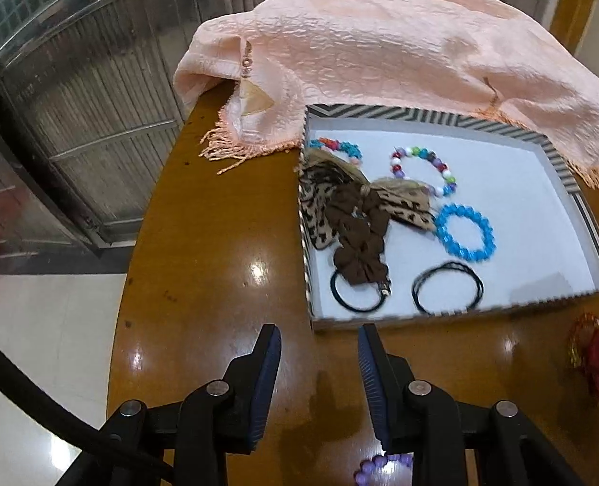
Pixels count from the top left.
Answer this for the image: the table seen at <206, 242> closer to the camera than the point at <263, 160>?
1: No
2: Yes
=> 2
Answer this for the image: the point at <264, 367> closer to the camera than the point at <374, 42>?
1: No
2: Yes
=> 2
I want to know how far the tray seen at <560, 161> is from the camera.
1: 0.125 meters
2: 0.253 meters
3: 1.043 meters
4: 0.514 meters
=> 2
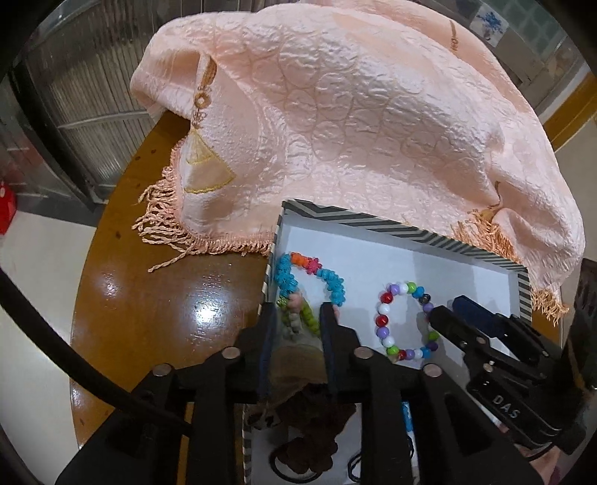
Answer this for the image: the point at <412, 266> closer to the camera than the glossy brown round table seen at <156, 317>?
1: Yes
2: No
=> 2
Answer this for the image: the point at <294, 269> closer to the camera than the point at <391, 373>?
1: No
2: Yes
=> 1
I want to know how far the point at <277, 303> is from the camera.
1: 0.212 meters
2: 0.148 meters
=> 2
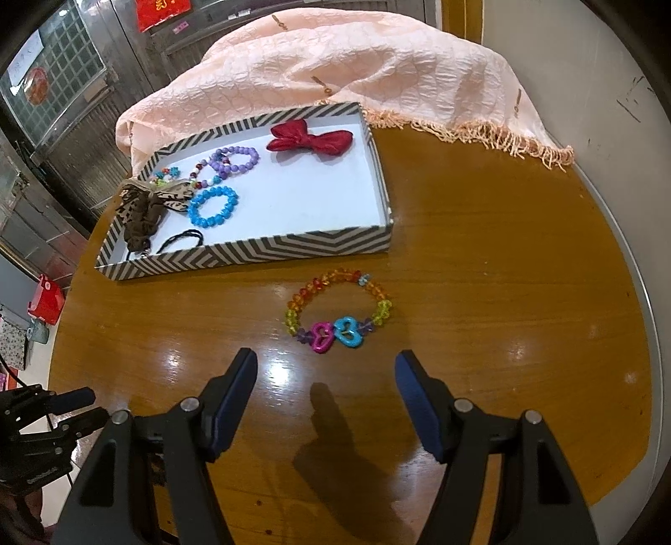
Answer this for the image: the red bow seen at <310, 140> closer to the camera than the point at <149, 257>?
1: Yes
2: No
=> 2
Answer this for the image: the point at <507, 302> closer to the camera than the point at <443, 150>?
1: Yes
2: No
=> 1
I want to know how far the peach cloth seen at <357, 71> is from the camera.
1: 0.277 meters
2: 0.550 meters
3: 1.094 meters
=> 1
